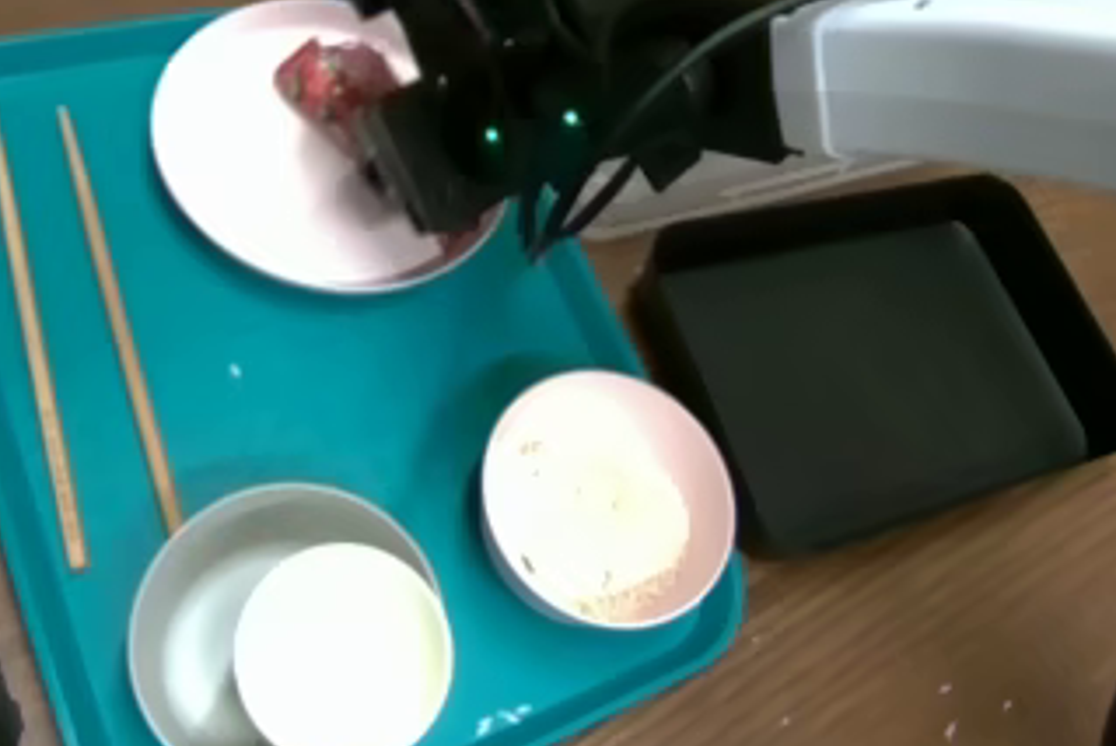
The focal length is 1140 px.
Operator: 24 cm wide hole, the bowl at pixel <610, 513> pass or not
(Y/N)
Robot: Y
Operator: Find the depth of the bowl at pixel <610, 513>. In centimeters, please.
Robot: 53.6
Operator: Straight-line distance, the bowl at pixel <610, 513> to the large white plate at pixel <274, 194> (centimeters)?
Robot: 23.2
